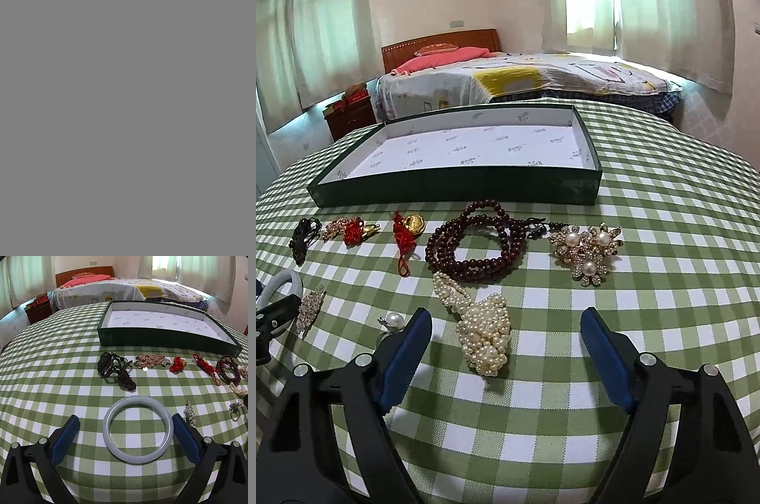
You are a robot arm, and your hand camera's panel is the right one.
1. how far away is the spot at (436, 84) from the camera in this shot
0.678 m.
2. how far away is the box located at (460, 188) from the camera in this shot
0.197 m.
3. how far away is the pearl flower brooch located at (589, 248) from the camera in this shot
0.144 m.
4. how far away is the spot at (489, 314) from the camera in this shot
0.118 m.
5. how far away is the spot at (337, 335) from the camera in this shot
0.126 m.
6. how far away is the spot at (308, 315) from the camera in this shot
0.131 m.
